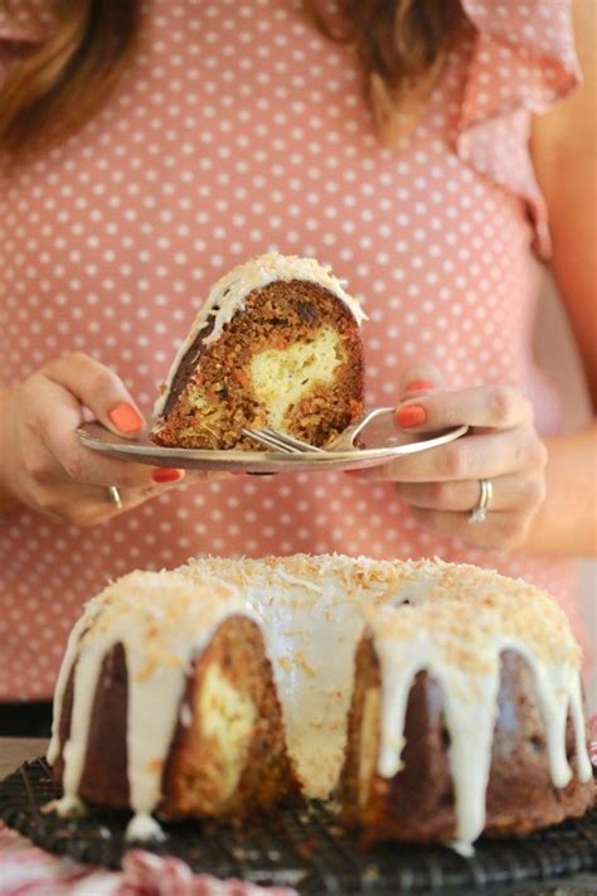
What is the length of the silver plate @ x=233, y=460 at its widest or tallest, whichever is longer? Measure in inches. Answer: The object referred to as the silver plate @ x=233, y=460 is roughly 7.3 inches long.
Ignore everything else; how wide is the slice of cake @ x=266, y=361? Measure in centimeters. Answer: The width across the slice of cake @ x=266, y=361 works out to 10.3 centimeters.
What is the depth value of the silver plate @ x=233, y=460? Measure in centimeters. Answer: Seen from the camera, the silver plate @ x=233, y=460 lies at a depth of 91.3 centimeters.
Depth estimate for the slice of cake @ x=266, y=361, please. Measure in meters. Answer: The distance from the camera to the slice of cake @ x=266, y=361 is 1.037 meters.
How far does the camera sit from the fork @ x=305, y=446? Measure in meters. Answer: The fork @ x=305, y=446 is at a depth of 0.954 meters.
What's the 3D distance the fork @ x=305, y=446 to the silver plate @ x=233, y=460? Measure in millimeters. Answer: distance from the fork @ x=305, y=446 to the silver plate @ x=233, y=460 is roughly 54 millimeters
